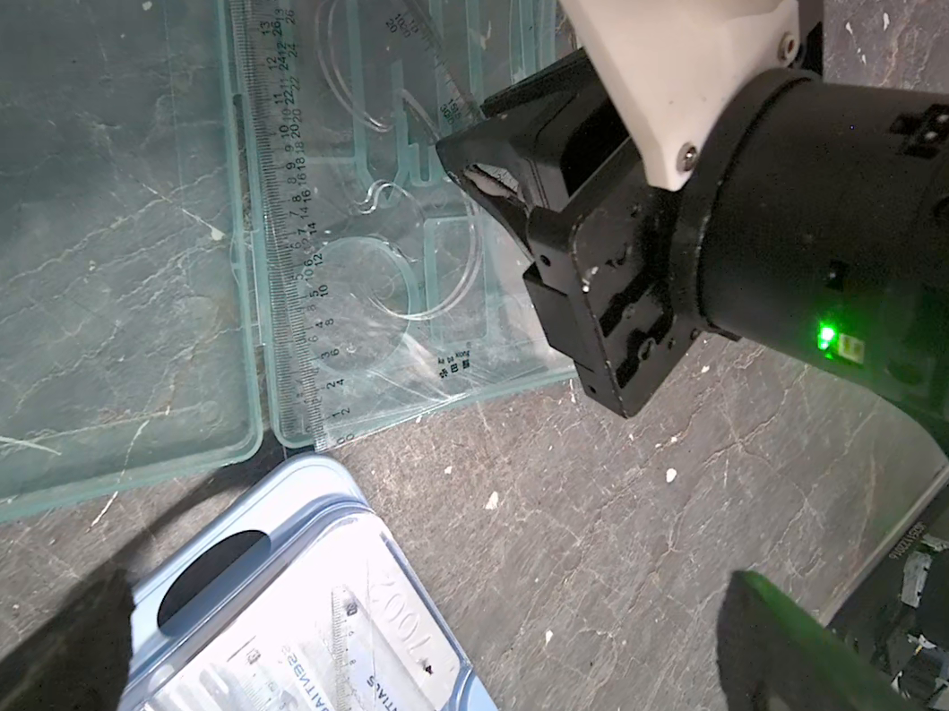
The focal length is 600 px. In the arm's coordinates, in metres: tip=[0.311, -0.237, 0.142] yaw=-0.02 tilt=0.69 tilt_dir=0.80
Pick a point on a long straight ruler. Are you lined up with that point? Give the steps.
Long straight ruler: at (286, 135)
Where the gripper would land if it went straight down: (248, 442)
Gap right in the picture ≈ 0.011 m
Gap up in the picture ≈ 0.097 m
Picture right, in the arm's axes = (cos(yaw), sin(yaw)) = (cos(-0.02), sin(-0.02)) = (1.000, -0.020)
Picture up, in the arm's axes = (-sin(yaw), cos(yaw)) = (0.020, 1.000)
Move = gap right * picture right + gap up * picture up = 0.011 * (1.000, -0.020) + 0.097 * (0.020, 1.000) = (0.013, 0.097) m
New position = tip + move = (0.311, -0.237) + (0.013, 0.097) = (0.324, -0.140) m
Distance to move = sqrt(0.013^2 + 0.097^2) = 0.098 m
Lined up (within 0.02 m)? 0.098 >= 0.02, so no
